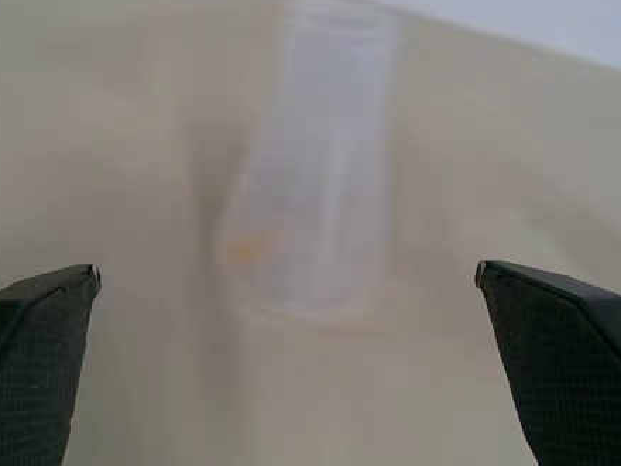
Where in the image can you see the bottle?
(315,168)

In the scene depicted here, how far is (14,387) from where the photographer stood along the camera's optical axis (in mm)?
64

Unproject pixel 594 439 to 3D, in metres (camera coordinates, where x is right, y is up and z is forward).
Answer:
(0.035, -0.026, 0.071)

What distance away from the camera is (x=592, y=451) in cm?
7.1

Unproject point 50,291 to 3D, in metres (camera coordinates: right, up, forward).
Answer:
(-0.038, -0.009, 0.078)

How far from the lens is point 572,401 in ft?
0.246

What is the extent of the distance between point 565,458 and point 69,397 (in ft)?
0.238

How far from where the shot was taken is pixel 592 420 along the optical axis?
7.1 centimetres

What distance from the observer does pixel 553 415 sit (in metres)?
0.079

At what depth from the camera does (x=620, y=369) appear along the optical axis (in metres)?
0.067

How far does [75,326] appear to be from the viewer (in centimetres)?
8.8

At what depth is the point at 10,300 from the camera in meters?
0.071

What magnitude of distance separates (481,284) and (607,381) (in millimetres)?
39
